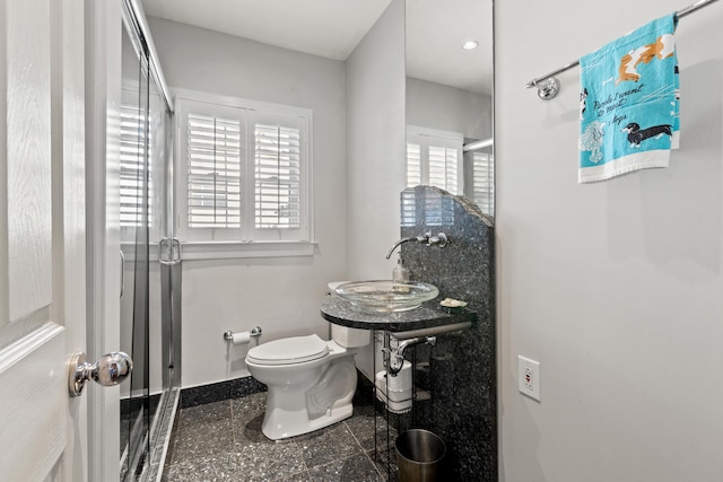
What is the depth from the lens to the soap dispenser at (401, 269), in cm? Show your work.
Edges: (399, 255), (399, 282)
True size across the line of sight ≈ 13.6 cm
Apparent size = 282 - 255 = 27 px
Focal length ≈ 330 px
Distance = focal length · true size / apparent size = 330 · 13.6 / 27 = 166.2 cm
